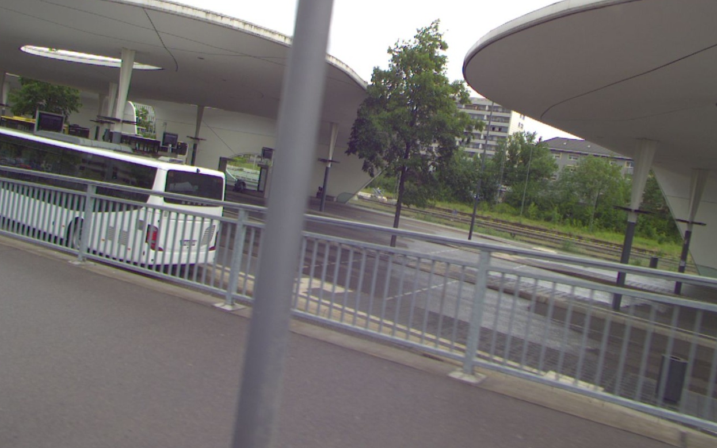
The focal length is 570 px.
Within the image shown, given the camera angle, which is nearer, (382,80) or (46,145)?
(46,145)

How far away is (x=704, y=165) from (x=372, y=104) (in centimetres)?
1632

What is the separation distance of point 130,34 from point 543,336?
1661cm

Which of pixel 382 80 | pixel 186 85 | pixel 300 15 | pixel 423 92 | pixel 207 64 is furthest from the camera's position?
pixel 186 85

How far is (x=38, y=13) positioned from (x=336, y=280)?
770 inches

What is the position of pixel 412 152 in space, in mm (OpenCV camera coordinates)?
(2492, -3204, 25999)

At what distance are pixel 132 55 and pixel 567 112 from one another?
16418mm

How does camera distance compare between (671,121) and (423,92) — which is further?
(423,92)

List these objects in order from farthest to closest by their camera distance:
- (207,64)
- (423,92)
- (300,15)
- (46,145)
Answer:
(423,92) > (207,64) > (46,145) > (300,15)

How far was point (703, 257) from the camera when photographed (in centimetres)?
3884

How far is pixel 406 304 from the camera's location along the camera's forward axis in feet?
60.0

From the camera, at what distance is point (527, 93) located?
17547 millimetres

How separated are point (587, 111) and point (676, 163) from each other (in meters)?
13.8

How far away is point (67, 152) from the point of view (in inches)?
697

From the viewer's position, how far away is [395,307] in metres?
17.1

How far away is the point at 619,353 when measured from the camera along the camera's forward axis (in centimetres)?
1657

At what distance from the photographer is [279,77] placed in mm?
22823

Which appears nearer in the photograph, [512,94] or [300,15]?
[300,15]

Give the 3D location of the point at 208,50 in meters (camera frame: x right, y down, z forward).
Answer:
(-5.31, -5.90, 19.86)

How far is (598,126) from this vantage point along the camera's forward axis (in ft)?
68.6

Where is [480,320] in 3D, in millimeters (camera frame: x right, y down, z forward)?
(3804, 2878, 17855)

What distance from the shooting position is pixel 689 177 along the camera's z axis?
117 feet

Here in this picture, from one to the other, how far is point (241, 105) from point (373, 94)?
53.0 ft
